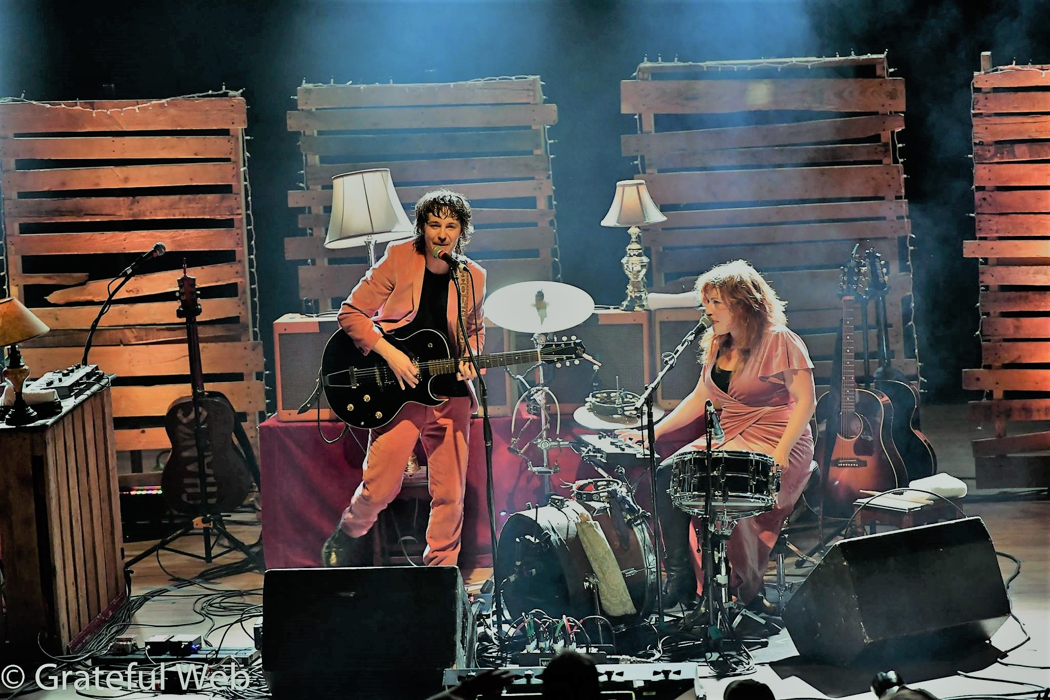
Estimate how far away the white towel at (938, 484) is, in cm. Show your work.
Edge pixels: (910, 481), (966, 493)
True span across the line of sight ≈ 29.8 cm
Span in pixels = sqrt((966 - 910)^2 + (493 - 481)^2) = 57 px
Focal length ≈ 2300 px
Depth = focal length * true span / span in pixels = 2300 * 29.8 / 57 = 1202.5 cm
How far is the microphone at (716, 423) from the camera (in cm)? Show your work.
Edge pixels: (707, 399), (719, 443)
True span across the line of sight ≈ 19.3 cm
Span in pixels = sqrt((719 - 707)^2 + (443 - 399)^2) = 46 px
Depth = focal length * true span / span in pixels = 2300 * 19.3 / 46 = 965.0 cm
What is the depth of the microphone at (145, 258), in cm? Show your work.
Edge pixels: (124, 277), (165, 244)
True span across the line of sight ≈ 29.2 cm
Span in pixels = sqrt((165 - 124)^2 + (277 - 244)^2) = 53 px
Depth = focal length * true span / span in pixels = 2300 * 29.2 / 53 = 1267.2 cm
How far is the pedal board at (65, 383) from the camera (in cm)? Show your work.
Edge pixels: (25, 392), (101, 370)
True span across the line of sight ≈ 39.7 cm
Span in pixels = sqrt((101 - 25)^2 + (392 - 370)^2) = 79 px
Depth = focal length * true span / span in pixels = 2300 * 39.7 / 79 = 1155.8 cm
